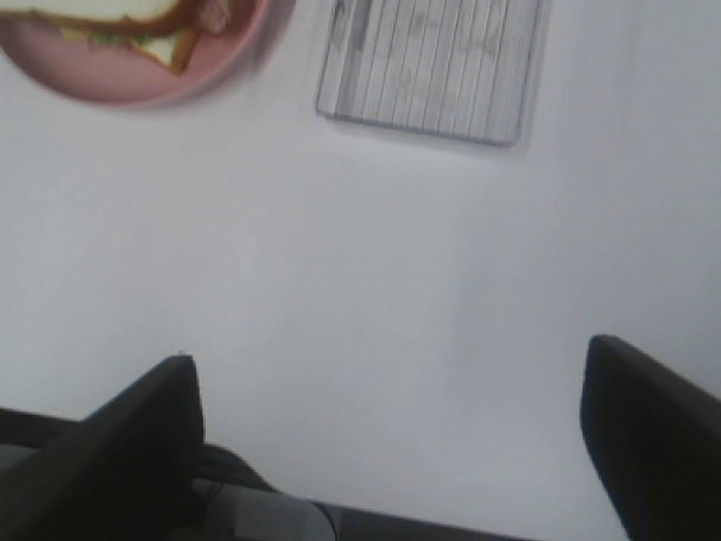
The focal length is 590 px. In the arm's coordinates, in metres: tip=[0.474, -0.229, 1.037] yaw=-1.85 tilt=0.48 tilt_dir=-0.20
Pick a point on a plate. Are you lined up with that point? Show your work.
Plate: at (107, 76)
Going straight down, the gripper lands at: (387, 328)
Error right in the image ≈ -0.195 m
Error up in the image ≈ 0.172 m
Image right, in the arm's axes = (cos(yaw), sin(yaw)) = (cos(-1.85), sin(-1.85)) = (-0.276, -0.961)
Image up, in the arm's axes = (-sin(yaw), cos(yaw)) = (0.961, -0.276)
Move = error right · image right + error up · image up = -0.195 · (-0.276, -0.961) + 0.172 · (0.961, -0.276) = (0.219, 0.140) m
Target = tip + move = (0.474, -0.229) + (0.219, 0.140) = (0.693, -0.089) m
Length of the move = √(0.219² + 0.140²) = 0.260 m
Lined up (within 0.02 m)? 0.260 ≥ 0.02, so no
